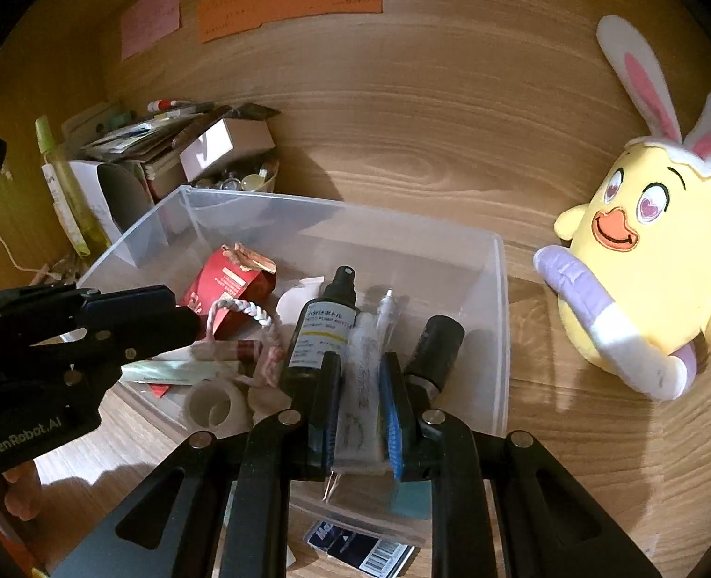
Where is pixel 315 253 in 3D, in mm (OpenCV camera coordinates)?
(-30, -27, 216)

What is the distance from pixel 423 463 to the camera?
0.212 feet

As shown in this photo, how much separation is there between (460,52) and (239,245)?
0.807 ft

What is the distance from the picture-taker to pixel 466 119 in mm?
205

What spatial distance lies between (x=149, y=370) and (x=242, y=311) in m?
0.082

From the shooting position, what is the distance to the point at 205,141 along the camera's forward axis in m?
0.220

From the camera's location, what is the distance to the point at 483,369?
119 millimetres

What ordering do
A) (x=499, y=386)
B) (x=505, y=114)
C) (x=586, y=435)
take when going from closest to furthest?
1. (x=499, y=386)
2. (x=586, y=435)
3. (x=505, y=114)

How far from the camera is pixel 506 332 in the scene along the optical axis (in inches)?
4.39

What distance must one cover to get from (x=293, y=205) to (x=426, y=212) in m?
0.150

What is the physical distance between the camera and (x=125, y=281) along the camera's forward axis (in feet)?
0.564

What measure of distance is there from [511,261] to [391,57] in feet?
0.718

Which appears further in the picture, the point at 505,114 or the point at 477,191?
the point at 477,191

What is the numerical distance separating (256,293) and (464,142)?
0.711ft

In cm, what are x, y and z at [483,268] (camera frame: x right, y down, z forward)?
(8.2, -1.3, 17.2)

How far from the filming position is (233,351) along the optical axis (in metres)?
0.169

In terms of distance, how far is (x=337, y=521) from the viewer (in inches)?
2.61

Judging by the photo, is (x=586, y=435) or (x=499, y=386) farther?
(x=586, y=435)

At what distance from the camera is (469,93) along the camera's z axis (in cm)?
18.7

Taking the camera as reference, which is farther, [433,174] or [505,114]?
[433,174]

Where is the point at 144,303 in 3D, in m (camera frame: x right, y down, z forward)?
(-0.104, 0.007, 0.115)

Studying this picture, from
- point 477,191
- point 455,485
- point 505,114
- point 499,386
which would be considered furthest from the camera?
point 477,191

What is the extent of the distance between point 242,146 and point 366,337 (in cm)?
21.0
